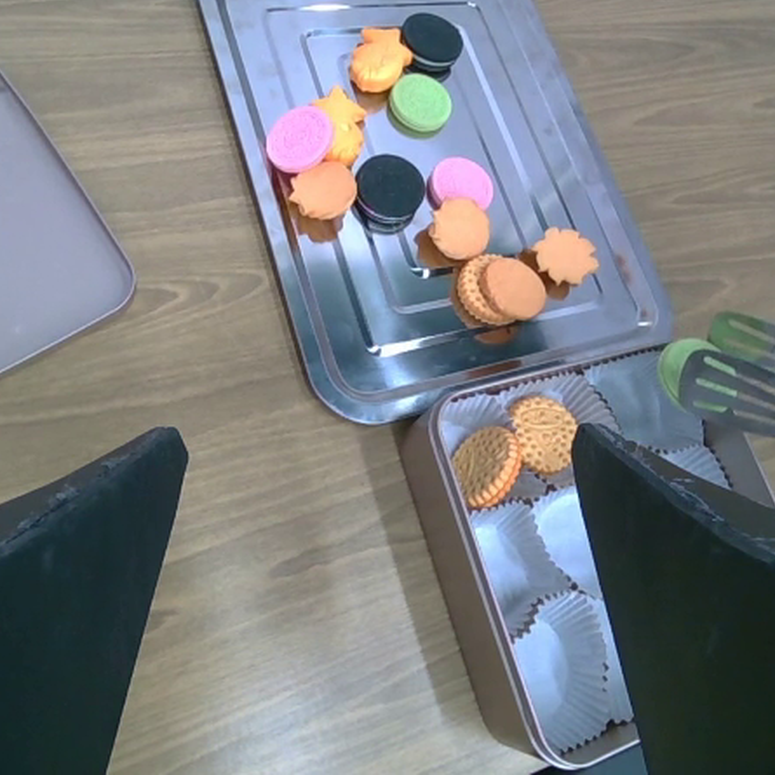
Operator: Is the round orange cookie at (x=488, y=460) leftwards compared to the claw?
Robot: No
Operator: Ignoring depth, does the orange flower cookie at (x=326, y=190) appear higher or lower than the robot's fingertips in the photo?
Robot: Higher
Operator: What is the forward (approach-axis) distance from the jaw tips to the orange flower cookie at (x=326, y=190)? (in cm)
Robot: 26.7 centimetres
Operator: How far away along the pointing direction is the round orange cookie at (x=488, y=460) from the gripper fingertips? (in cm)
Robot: 11.1 centimetres
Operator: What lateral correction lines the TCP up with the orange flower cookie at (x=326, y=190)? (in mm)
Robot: Left 32 millimetres
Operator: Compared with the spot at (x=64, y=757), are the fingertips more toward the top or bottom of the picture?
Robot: Top
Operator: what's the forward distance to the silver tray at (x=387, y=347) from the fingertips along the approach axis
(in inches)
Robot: 7.4 inches
